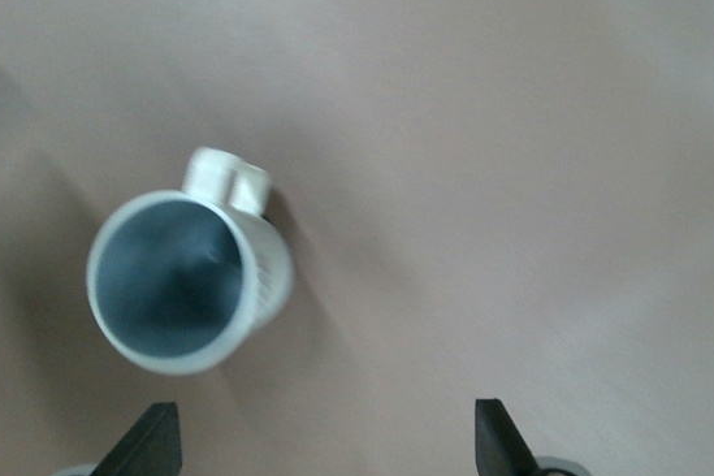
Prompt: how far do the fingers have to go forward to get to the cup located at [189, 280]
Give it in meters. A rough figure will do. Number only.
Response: 0.15

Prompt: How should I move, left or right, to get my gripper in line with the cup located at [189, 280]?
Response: left

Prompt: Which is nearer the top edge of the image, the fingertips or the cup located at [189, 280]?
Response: the cup located at [189, 280]

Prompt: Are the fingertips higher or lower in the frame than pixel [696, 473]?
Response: higher

